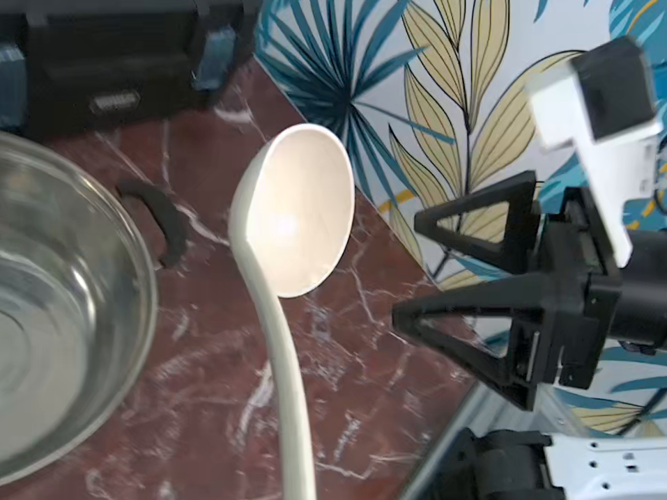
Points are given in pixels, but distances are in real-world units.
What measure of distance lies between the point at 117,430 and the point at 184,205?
268 mm

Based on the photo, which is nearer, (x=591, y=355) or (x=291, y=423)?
(x=291, y=423)

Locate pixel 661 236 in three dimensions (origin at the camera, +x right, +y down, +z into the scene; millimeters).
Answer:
(168, -6, 256)

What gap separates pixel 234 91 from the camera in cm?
74.5

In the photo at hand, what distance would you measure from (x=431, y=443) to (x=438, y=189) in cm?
37.5

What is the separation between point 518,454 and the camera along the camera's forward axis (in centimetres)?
46.4

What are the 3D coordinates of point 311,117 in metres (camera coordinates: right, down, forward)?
(-0.046, -0.231, 0.889)

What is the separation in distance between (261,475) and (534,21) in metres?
0.602

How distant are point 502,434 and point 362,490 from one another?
159 millimetres

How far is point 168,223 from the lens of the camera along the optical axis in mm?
404

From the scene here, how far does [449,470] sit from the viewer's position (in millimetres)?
555

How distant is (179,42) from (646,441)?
1.997ft

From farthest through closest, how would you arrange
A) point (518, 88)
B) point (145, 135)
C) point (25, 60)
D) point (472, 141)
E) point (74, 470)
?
point (472, 141)
point (518, 88)
point (145, 135)
point (25, 60)
point (74, 470)

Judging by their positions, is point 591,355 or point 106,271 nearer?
point 591,355

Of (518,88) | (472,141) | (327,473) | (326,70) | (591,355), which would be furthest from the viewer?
(326,70)

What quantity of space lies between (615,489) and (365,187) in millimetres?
571

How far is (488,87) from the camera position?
26.93 inches

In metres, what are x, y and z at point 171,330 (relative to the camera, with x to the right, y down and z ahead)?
(-0.175, 0.081, 0.485)

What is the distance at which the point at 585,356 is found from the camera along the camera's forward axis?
23.6 centimetres

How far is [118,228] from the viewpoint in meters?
0.391

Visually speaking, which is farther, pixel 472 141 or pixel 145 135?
pixel 472 141

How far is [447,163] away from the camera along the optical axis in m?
0.761

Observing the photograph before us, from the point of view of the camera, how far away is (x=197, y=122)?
0.666 meters
